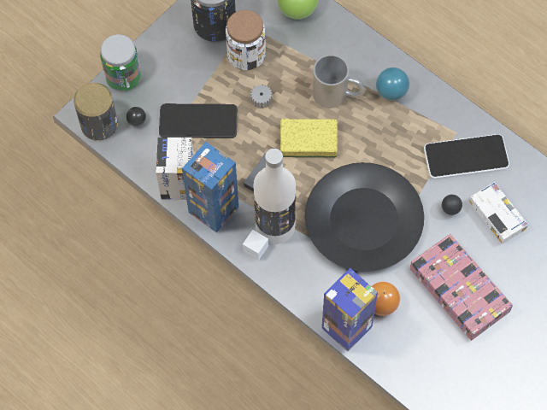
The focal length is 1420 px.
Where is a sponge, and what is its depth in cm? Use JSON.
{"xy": [308, 137], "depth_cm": 276.3}
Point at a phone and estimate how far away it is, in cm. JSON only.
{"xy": [198, 120], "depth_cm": 280.4}
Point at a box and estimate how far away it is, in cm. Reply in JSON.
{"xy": [498, 213], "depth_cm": 269.7}
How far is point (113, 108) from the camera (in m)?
2.736
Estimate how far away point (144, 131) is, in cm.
280.5
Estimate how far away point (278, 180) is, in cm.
249.7
